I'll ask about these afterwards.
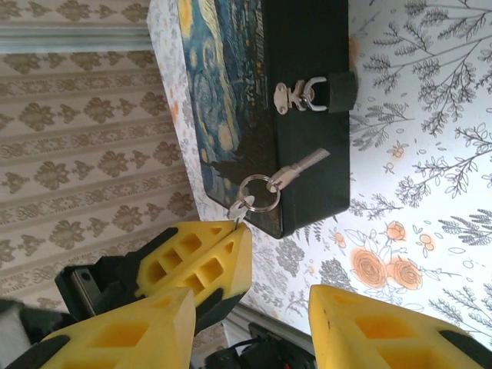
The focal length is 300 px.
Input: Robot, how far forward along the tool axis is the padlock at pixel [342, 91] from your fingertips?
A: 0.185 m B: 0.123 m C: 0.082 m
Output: A
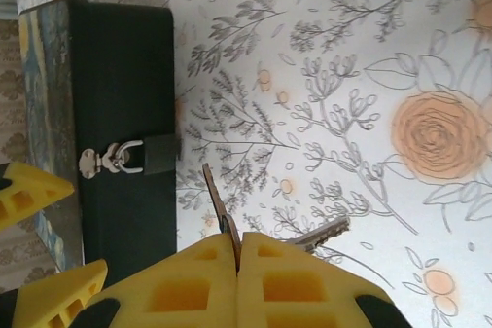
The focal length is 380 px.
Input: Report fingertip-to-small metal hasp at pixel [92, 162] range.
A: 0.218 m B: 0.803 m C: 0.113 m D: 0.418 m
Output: A
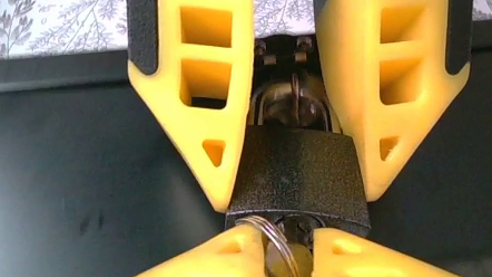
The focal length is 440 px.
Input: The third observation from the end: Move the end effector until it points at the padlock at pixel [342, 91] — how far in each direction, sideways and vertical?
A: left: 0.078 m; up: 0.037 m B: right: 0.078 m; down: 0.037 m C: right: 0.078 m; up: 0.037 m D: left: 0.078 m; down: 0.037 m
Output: C
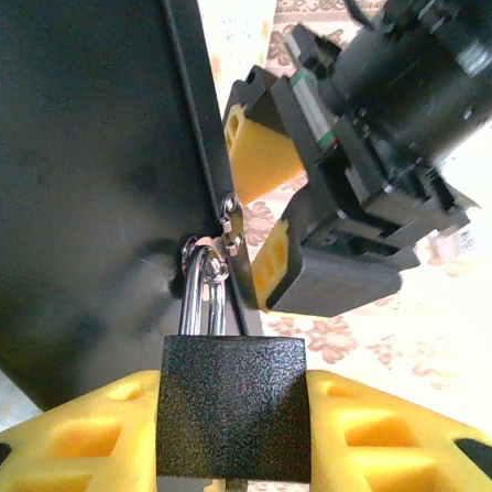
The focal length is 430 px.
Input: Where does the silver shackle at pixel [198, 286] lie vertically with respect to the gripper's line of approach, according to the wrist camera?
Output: up: 0.007 m
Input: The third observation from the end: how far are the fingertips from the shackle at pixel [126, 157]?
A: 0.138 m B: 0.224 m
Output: B
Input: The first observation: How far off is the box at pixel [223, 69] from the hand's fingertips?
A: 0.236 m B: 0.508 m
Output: A
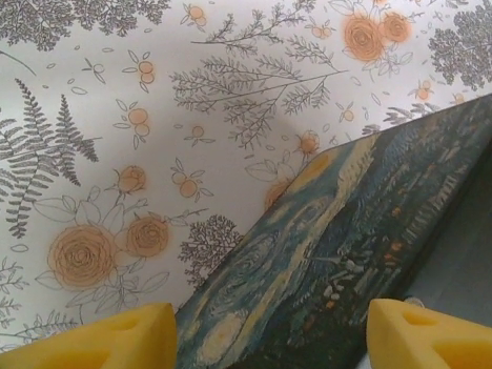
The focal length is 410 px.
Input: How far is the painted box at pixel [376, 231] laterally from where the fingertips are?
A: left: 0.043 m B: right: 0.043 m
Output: B
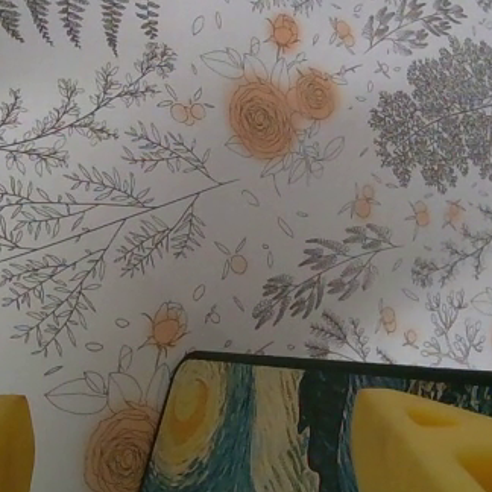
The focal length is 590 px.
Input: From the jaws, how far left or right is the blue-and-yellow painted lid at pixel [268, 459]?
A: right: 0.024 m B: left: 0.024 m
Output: A
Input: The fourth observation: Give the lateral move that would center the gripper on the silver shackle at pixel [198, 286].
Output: left: 0.008 m
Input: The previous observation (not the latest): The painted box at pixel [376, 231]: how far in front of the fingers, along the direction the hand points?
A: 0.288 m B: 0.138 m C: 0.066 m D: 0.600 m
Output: C
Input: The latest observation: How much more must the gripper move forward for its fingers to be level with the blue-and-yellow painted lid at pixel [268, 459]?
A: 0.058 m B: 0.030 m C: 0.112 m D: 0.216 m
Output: A
